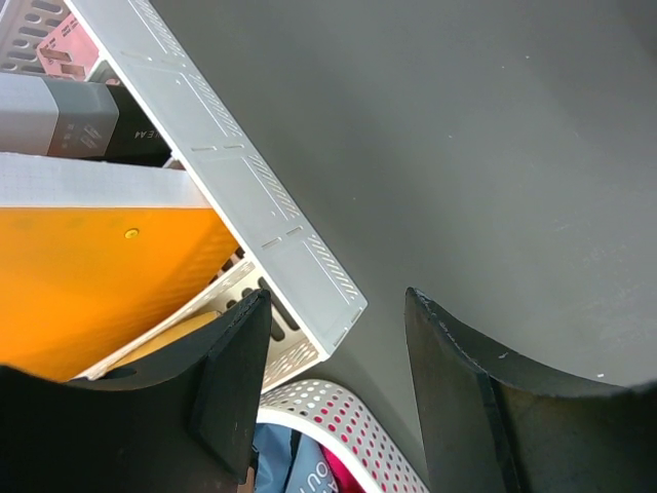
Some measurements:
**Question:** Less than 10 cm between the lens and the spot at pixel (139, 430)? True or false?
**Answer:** True.

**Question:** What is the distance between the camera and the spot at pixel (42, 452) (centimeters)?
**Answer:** 4.1 cm.

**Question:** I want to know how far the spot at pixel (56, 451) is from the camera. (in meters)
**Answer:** 0.043 m.

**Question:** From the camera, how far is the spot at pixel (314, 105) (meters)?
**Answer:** 0.307 m.

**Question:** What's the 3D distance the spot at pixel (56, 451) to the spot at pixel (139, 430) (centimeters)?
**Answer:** 1.2 cm.

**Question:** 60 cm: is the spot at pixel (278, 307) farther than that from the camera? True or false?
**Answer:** False.

